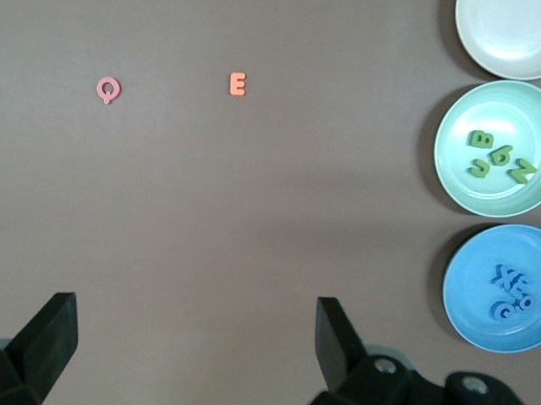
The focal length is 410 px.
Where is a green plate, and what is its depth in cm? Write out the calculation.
Position in the image: (496, 136)
Edge pixels: (494, 82), (494, 216)
Apparent size = 216 - 82 = 134 px
Physical size ≈ 19.7 cm
Depth = focal length * physical size / apparent size = 410 * 19.7 / 134 = 60.3 cm
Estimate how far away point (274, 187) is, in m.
0.610
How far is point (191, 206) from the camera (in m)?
0.611
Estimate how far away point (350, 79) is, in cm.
59.8
